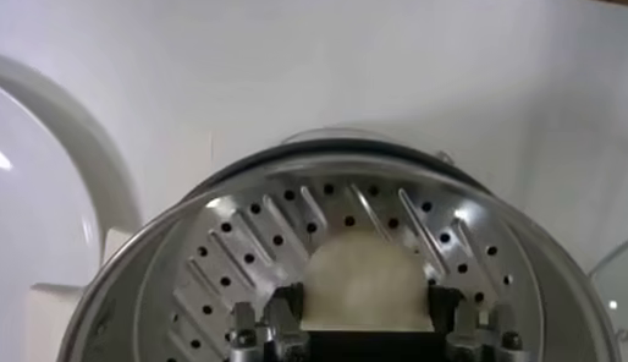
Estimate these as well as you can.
**Question:** Does the gap between the lens and pixel (137, 225) exceed 12 inches?
**Answer:** yes

**Question:** Using depth, how far is pixel (23, 66) from pixel (563, 272) in inches?
**Answer:** 17.7 inches

**Question:** Find which of pixel (563, 272) and pixel (249, 133) lies farther from the camera.
**Answer:** pixel (249, 133)

**Question:** Tell me the distance from the viewpoint to pixel (152, 32). Measure in inches.
**Answer:** 14.9 inches

